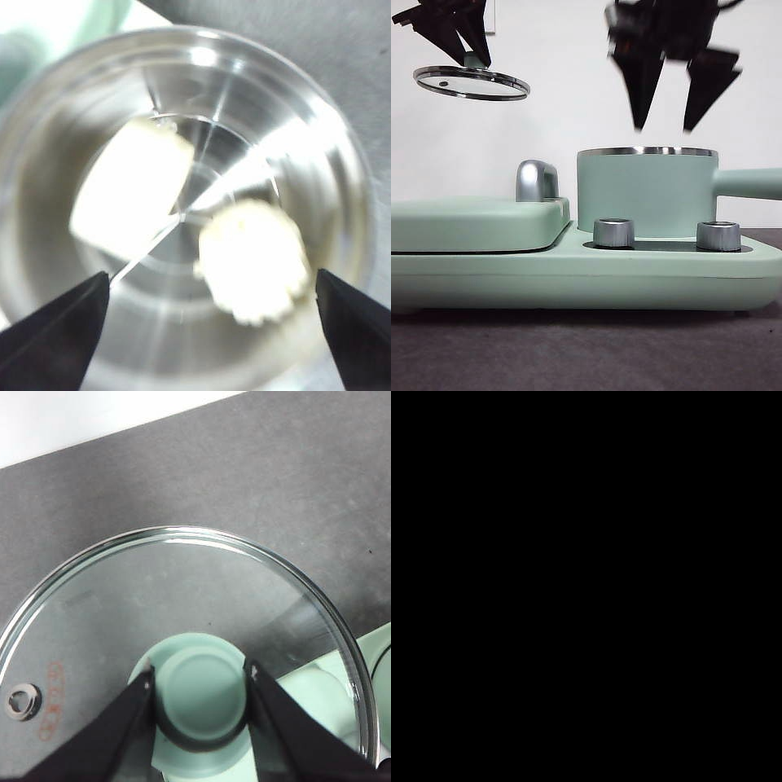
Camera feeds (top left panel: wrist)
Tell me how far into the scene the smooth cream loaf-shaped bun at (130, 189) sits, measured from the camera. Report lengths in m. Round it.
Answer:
0.15
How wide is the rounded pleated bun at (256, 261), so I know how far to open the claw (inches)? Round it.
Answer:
2
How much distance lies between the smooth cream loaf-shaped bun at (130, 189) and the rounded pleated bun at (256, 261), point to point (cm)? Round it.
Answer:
6
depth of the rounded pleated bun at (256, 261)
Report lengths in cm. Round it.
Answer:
17
